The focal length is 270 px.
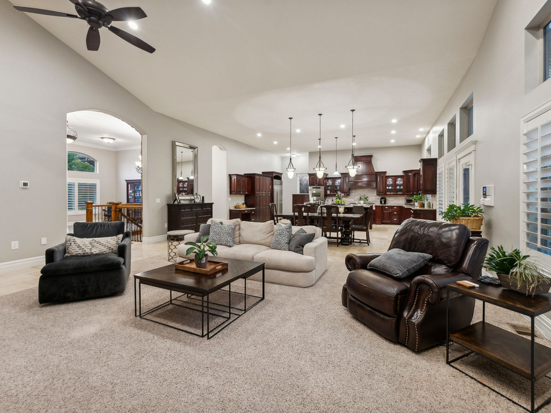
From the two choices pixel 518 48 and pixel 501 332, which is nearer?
pixel 501 332

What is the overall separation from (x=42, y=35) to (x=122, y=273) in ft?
15.0

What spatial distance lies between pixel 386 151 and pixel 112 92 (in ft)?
32.6

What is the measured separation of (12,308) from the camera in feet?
9.91

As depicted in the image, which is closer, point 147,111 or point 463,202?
point 463,202

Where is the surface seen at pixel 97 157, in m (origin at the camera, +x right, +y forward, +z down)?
(-7.12, 11.15, -1.95)

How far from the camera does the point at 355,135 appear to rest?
941cm

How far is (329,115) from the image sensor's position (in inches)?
286

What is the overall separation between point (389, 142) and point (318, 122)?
162 inches

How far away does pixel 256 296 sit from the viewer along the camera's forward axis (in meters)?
3.28

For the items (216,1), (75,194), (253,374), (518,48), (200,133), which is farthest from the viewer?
(75,194)

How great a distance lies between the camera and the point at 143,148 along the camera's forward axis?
6.97m

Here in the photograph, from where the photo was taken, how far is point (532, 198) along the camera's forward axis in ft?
8.27

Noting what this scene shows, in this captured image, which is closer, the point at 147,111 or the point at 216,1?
the point at 216,1

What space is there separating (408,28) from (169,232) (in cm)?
491

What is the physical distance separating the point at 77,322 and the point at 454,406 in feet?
10.3

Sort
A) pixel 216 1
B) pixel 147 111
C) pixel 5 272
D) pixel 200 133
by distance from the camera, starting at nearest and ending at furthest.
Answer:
pixel 216 1
pixel 5 272
pixel 147 111
pixel 200 133

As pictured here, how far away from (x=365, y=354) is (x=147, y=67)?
5.97 metres

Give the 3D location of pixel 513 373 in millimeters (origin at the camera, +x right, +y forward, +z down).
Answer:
(1622, 1812, 1139)

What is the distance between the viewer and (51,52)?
4.93 metres

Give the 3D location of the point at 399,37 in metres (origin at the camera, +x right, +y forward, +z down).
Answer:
(1.83, 3.99, -2.50)

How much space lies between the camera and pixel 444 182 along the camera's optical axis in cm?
608

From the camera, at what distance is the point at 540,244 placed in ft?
7.82
